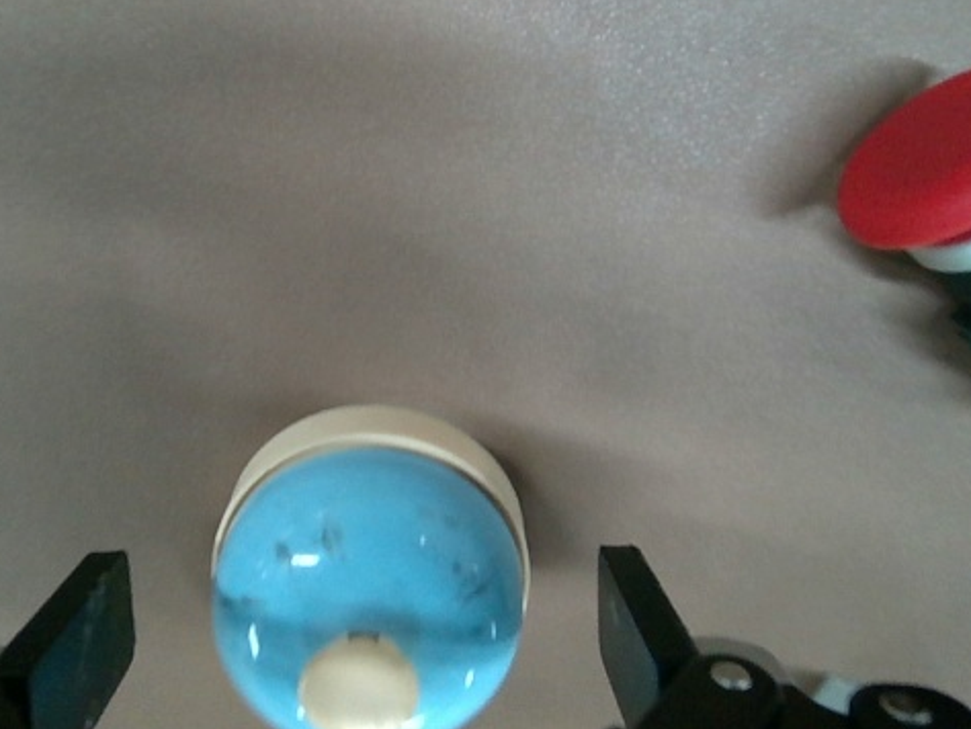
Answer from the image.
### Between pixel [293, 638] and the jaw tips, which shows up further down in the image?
Pixel [293, 638].

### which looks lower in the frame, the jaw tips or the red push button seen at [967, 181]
The jaw tips.

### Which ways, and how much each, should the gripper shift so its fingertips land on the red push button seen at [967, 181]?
3.8 inches to the right, then 3.1 inches up, then 1.3 inches back.

